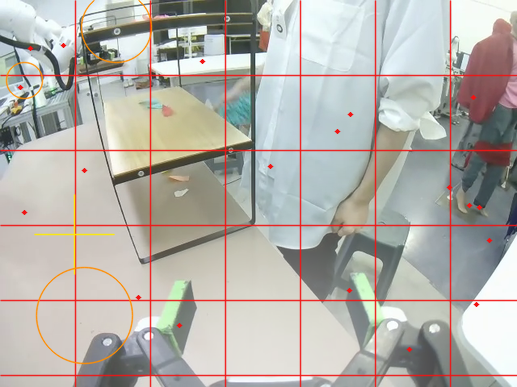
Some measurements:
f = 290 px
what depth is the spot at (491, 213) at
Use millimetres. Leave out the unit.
1918
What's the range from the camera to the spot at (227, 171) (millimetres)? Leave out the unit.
2399
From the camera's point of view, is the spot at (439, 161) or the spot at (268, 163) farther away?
spot at (439, 161)
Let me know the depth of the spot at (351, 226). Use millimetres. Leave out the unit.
656
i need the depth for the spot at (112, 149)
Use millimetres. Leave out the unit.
410
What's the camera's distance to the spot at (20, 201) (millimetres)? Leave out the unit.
558
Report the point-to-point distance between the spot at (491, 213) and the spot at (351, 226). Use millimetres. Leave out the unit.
2172
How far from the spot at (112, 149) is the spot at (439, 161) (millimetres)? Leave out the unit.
3125
